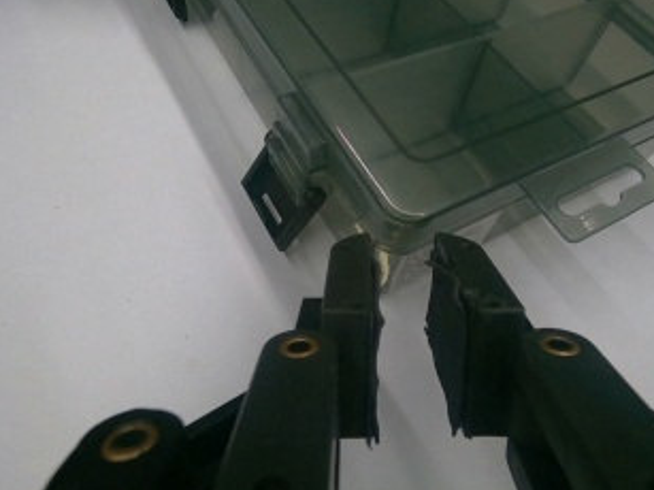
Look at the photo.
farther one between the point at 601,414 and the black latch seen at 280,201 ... black latch seen at 280,201
